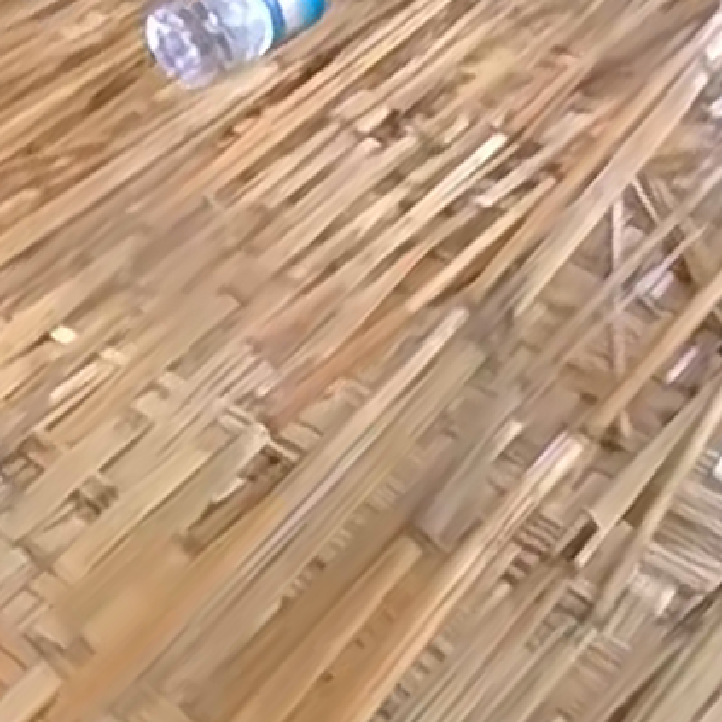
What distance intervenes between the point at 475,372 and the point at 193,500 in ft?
0.510

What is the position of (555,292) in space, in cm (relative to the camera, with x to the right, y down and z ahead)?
(10.1, -3.6, 72.1)

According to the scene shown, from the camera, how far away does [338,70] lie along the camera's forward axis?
2.949ft

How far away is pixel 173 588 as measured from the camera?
1.997 feet

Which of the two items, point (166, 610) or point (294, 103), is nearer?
point (166, 610)

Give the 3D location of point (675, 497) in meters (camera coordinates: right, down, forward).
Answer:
(0.138, 0.060, 0.624)

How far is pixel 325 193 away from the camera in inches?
32.18

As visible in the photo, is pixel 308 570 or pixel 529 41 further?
pixel 529 41

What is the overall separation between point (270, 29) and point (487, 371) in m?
0.329

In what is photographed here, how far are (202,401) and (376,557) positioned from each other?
0.452 feet

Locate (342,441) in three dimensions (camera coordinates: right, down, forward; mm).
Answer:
(-9, 38, 664)

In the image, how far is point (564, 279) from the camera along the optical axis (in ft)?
2.397

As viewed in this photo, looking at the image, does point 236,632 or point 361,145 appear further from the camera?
point 361,145

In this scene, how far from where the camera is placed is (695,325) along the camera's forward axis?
0.696m

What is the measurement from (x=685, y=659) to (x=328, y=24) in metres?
0.521

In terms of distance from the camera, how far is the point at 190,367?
70.7 centimetres

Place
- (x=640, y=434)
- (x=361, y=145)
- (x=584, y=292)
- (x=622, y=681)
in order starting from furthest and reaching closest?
1. (x=361, y=145)
2. (x=584, y=292)
3. (x=640, y=434)
4. (x=622, y=681)

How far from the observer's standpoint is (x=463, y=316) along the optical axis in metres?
0.710

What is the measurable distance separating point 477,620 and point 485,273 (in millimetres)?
201

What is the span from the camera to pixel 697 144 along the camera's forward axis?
0.796 meters

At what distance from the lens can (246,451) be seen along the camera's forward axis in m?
0.657

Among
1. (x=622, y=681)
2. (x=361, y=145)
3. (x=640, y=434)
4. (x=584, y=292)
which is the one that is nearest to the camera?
(x=622, y=681)
